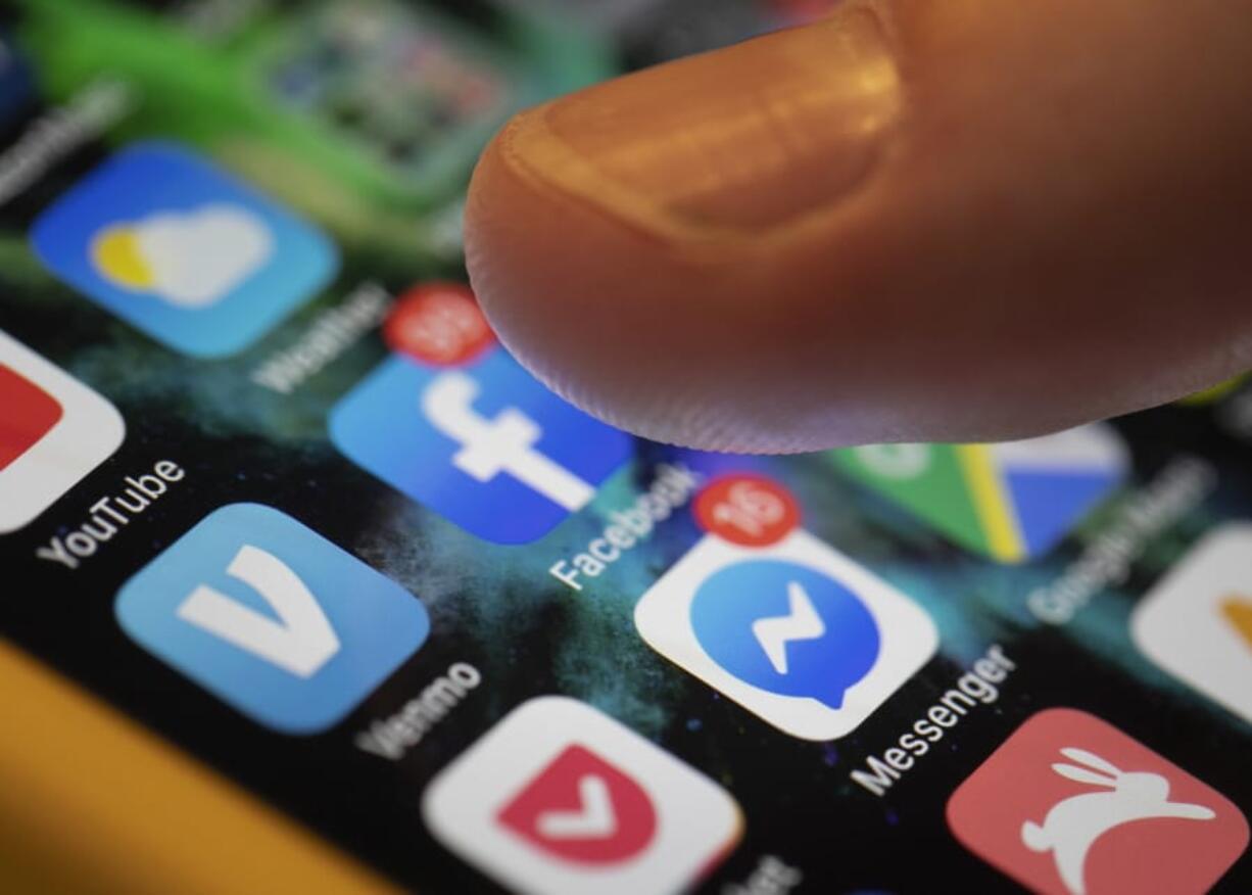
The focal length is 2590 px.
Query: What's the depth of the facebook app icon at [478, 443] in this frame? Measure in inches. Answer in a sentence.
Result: The z-distance from the camera to the facebook app icon at [478, 443] is 3.8 in.
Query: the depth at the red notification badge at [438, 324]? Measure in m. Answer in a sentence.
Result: The estimated depth of the red notification badge at [438, 324] from the camera is 0.099 m.
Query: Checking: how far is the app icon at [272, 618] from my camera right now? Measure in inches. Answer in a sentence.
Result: Relative to the camera, the app icon at [272, 618] sits at a depth of 3.4 in.
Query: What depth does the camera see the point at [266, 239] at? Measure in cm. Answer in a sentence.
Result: Measured from the camera, the point at [266, 239] is 10.0 cm away.
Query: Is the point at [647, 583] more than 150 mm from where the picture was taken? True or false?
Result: False
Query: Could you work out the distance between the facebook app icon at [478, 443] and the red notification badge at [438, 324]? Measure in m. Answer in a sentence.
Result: The straight-line distance between the facebook app icon at [478, 443] and the red notification badge at [438, 324] is 0.006 m.
